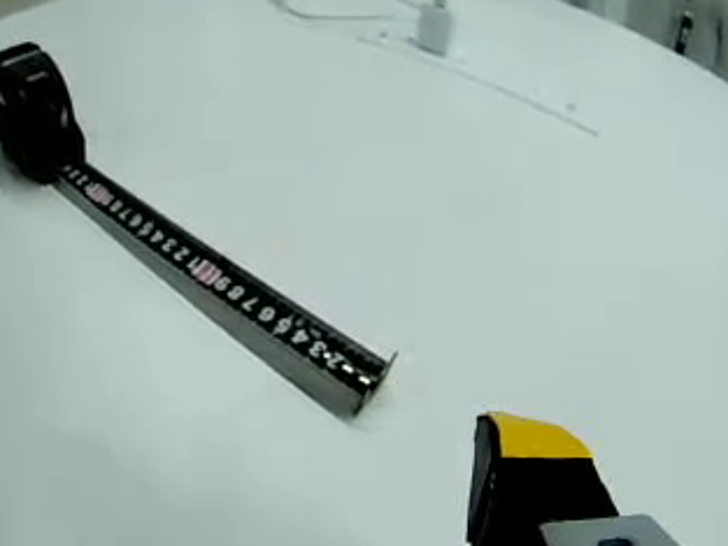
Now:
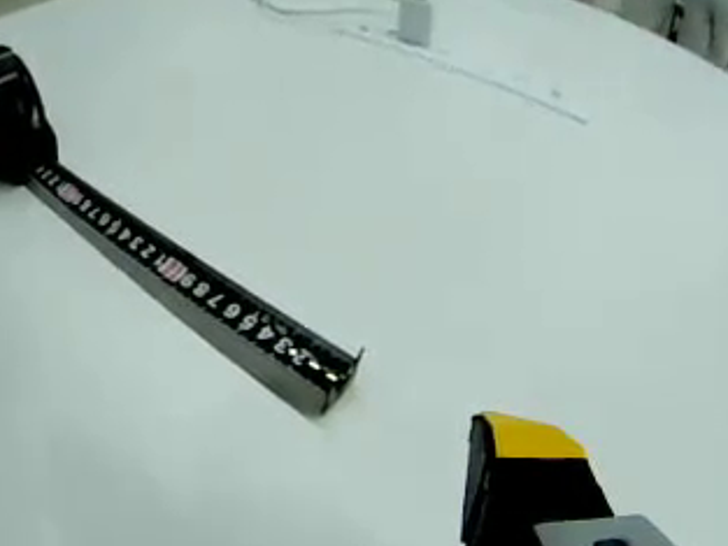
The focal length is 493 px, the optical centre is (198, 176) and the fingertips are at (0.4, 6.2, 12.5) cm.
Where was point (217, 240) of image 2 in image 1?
[249, 242]
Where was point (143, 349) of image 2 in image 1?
[176, 350]
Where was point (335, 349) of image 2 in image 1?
[369, 353]
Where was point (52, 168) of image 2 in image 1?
[80, 167]
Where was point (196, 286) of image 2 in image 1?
[230, 290]
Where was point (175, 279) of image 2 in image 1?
[209, 282]
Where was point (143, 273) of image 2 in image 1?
[176, 275]
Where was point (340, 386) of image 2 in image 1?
[373, 389]
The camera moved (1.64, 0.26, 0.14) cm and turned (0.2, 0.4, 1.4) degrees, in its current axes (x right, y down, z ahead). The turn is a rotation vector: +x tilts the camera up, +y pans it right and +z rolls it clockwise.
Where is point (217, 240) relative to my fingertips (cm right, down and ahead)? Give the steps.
Match in image 1: (249, 242)
Lens distortion: small
With the camera's turn undone = (249, 242) rotated by (-0.2, -0.4, -1.4) degrees = (247, 242)
Shift in x = 247 - 217 = 30 px
Pixels from centre = 247 - 198 = 49 px
Depth = (focal length · move right - pixels from centre · move ahead) / shift = (493 · 1.64 - 49 · 0.14) / 30 = (808.52 - 6.86) / 30 = 801.66 / 30 = 26.7 cm
Right of the camera = (x - centre x) · depth / focal length = (217 - 198) · 26.7 / 493 = 1.0 cm
Down from the camera = (y - centre y) · depth / focal length = (240 - 176) · 26.7 / 493 = 3.5 cm
Offset = (right, down, depth) - fingertips = (1.0, 3.5, 26.7) - (0.4, 6.2, 12.5) = (0.6, -2.7, 14.2) cm
Is that point where the fingertips would close? no
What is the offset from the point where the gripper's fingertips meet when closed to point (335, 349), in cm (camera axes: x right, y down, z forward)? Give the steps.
Match in image 1: (369, 353)
Lens distortion: too large to triangulate
Depth by eye ≈ 19.3 cm
Right of the camera ≈ 5.8 cm
Down from the camera ≈ 7.3 cm
Offset = (right, down, depth) - fingertips = (5.8, 7.3, 19.3) - (0.4, 6.2, 12.5) = (5.4, 1.1, 6.8) cm
Is that point where the fingertips would close? no
